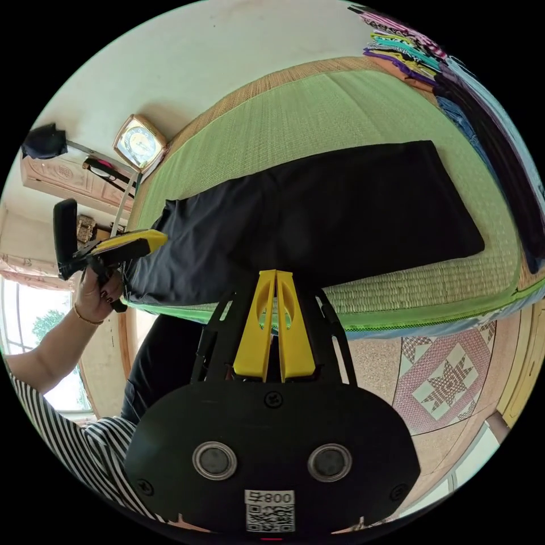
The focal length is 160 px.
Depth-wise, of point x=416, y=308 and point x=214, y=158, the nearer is point x=416, y=308.
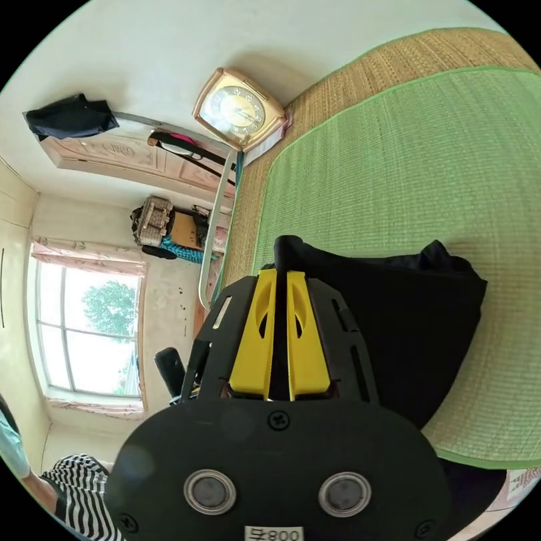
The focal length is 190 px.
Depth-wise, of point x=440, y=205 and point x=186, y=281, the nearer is point x=440, y=205.
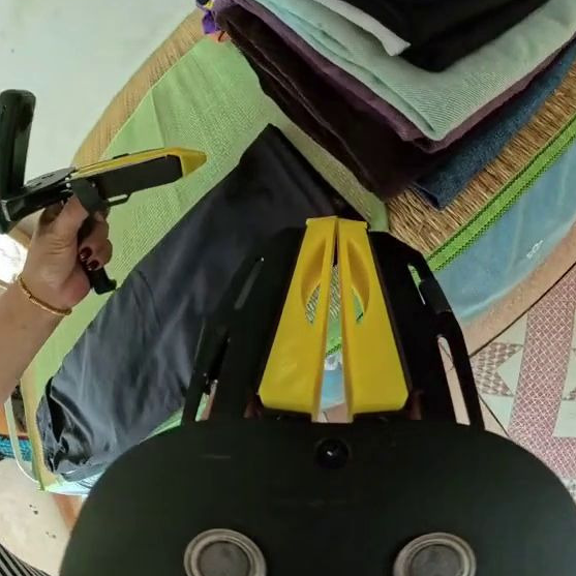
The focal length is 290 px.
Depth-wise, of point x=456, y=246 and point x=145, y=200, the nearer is point x=456, y=246.
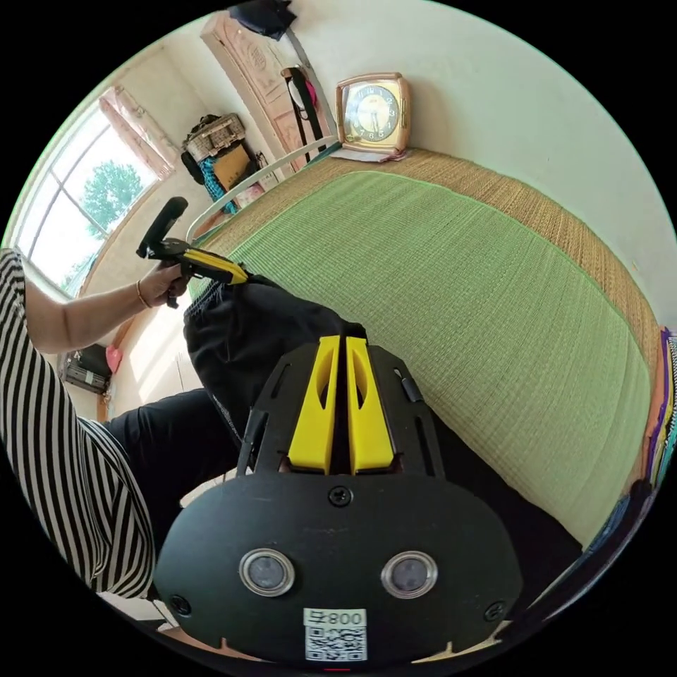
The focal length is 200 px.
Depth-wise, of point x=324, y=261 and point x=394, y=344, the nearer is point x=394, y=344.
